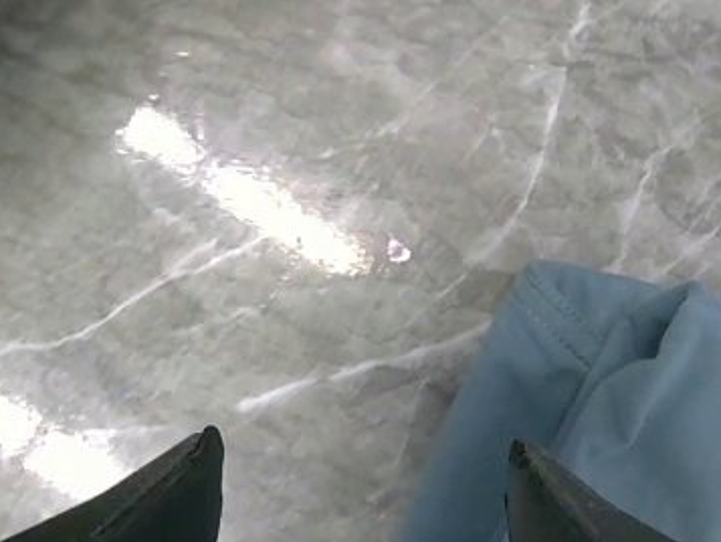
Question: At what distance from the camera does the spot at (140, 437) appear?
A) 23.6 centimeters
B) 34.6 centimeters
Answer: A) 23.6 centimeters

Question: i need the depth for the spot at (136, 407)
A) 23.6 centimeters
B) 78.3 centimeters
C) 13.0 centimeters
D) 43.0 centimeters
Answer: A) 23.6 centimeters

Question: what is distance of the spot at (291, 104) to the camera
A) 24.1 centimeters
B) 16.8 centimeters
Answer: A) 24.1 centimeters

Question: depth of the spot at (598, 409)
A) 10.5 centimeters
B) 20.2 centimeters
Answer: B) 20.2 centimeters

